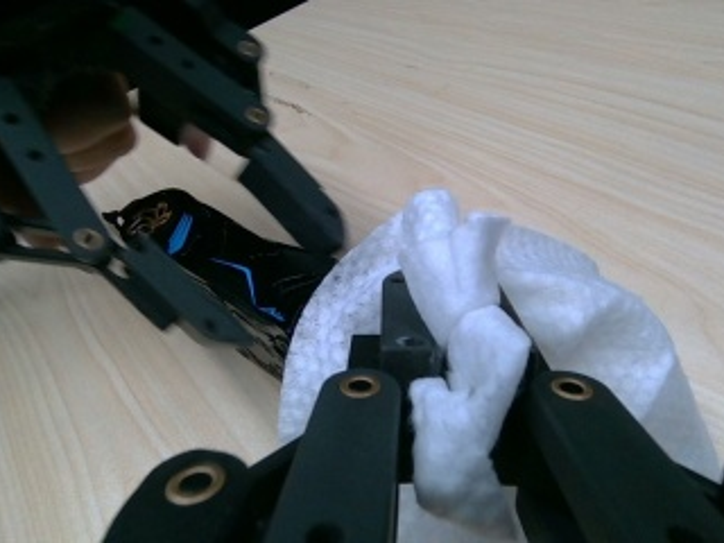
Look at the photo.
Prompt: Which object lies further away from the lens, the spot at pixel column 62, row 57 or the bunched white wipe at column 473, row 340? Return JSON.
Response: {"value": "spot at pixel column 62, row 57"}

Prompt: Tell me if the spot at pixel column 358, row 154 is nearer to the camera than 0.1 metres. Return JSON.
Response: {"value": false}

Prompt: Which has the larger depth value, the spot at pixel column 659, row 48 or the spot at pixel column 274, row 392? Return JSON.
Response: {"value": "spot at pixel column 659, row 48"}

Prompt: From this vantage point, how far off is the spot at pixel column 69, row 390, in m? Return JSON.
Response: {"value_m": 0.215}

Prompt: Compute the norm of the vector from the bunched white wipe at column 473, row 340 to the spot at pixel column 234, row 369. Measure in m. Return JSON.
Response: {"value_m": 0.145}

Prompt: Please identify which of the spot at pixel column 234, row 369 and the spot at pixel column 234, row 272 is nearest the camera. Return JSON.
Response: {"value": "spot at pixel column 234, row 272"}

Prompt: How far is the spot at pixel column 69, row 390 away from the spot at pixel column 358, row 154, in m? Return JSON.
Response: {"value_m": 0.186}

